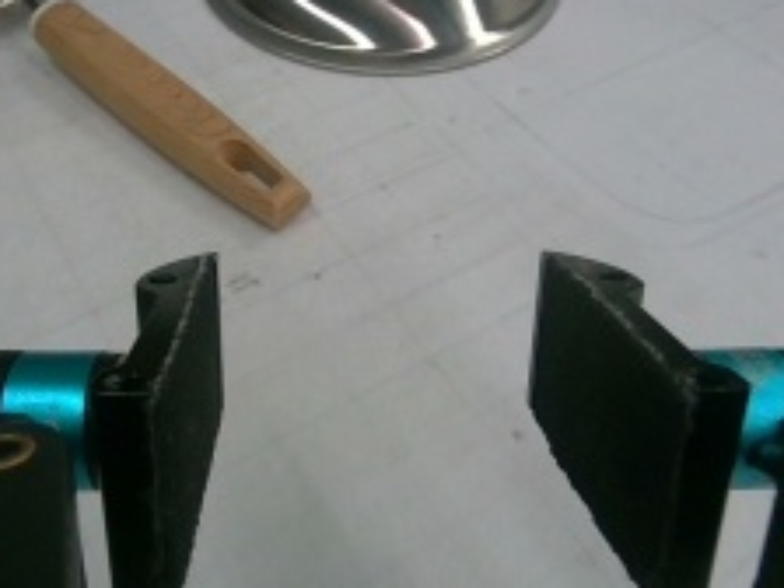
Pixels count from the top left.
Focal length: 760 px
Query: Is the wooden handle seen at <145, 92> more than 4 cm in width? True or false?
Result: false
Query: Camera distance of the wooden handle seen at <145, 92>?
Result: 24.1 cm, roughly.
